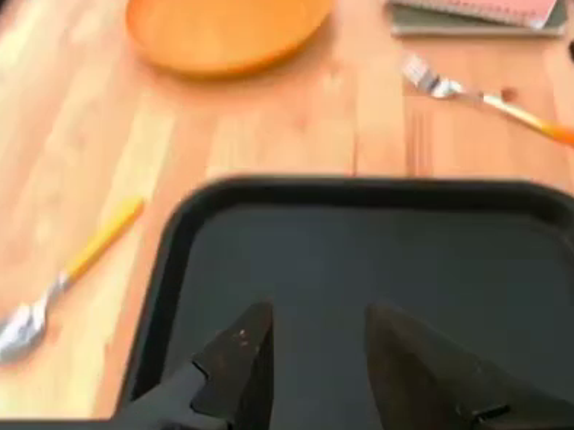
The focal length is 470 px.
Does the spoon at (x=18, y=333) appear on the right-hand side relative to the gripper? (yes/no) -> No.
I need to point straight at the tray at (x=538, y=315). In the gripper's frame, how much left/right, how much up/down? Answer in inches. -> The gripper should go 7.1 inches right and 4.4 inches down.
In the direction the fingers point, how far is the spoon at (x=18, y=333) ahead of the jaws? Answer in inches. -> Approx. 9.1 inches.
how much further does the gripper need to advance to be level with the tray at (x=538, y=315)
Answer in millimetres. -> 212 millimetres from the fingertips.
